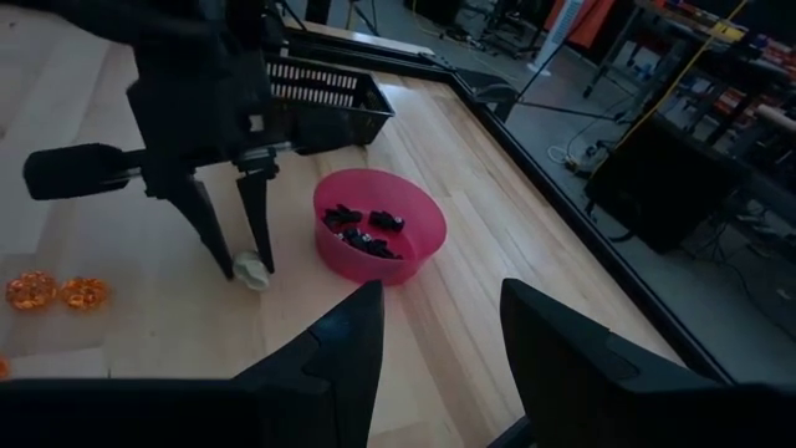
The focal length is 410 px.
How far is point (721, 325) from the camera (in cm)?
190.6
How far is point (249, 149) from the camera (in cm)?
25.7
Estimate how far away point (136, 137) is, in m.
0.39
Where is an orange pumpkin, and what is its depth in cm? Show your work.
Location: (31, 290)
Edges: (31, 271), (31, 309)
Apparent size = 309 − 271 = 38 px
Real size ≈ 2.4 cm
Depth = focal length × real size ÷ apparent size = 410 × 2.4 ÷ 38 = 25.9 cm
